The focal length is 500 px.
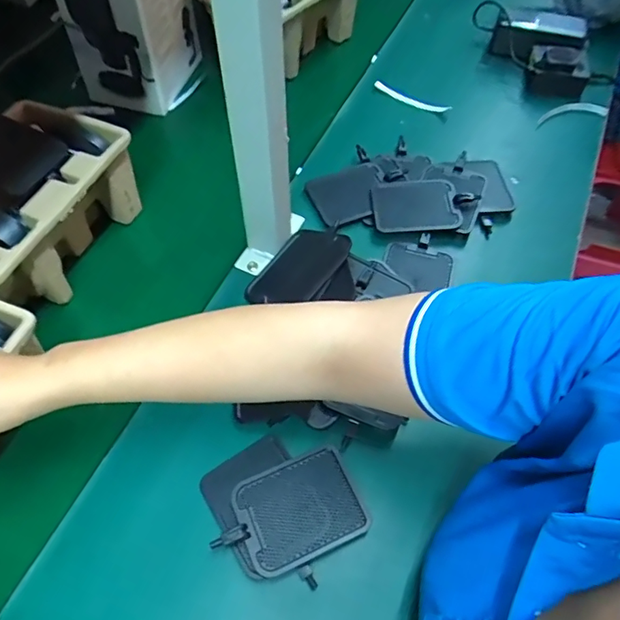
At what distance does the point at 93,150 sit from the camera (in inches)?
21.22

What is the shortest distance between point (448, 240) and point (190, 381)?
1.171 ft

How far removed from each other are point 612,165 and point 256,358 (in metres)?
0.985

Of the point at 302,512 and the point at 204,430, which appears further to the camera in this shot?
the point at 204,430

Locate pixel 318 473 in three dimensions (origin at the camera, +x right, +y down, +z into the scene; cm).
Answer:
(0.7, 14.1, 43.4)

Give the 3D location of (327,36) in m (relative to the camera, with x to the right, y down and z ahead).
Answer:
(0.028, -0.442, 0.810)

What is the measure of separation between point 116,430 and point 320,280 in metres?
0.250

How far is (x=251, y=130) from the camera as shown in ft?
1.425

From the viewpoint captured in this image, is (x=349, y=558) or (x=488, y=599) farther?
(x=349, y=558)

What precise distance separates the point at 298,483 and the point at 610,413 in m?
0.263

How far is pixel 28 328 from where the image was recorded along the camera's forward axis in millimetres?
417

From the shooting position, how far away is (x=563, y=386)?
259 millimetres

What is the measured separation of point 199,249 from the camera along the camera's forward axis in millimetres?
848

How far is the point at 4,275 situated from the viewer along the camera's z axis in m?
0.440

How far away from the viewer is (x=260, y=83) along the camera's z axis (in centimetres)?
38.8

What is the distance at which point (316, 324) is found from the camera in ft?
1.098

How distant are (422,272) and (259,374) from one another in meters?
0.298

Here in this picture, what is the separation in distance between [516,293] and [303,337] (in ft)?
0.438

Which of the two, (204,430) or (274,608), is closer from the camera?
(274,608)

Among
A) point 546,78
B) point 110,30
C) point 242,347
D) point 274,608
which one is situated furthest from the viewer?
point 546,78

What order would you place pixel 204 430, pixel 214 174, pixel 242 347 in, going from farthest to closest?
1. pixel 214 174
2. pixel 204 430
3. pixel 242 347

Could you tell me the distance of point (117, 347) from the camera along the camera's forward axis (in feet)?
1.164

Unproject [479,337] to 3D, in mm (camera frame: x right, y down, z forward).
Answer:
(97, 16, 285)
